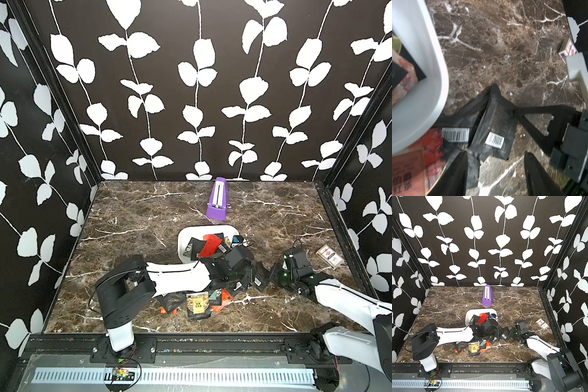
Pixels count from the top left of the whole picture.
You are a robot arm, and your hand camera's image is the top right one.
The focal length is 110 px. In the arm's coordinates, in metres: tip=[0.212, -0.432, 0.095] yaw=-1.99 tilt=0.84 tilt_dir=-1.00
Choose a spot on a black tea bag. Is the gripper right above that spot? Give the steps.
Black tea bag: at (493, 129)
Spot straight below the gripper: (472, 143)
Gap right in the image ≈ 0.034 m
Gap up in the image ≈ 0.016 m
Image right, in the arm's axes = (cos(yaw), sin(yaw)) = (cos(-1.99), sin(-1.99)) = (-0.407, -0.913)
Image up, in the arm's axes = (-sin(yaw), cos(yaw)) = (0.913, -0.407)
Move = gap right × image right + gap up × image up = 0.034 × (-0.407, -0.913) + 0.016 × (0.913, -0.407) = (0.001, -0.038) m
New position = tip + move = (0.212, -0.432) + (0.001, -0.038) = (0.213, -0.470) m
Length of the move = √(0.001² + (-0.038)²) = 0.038 m
Lined up (within 0.02 m)? 0.038 ≥ 0.02, so no
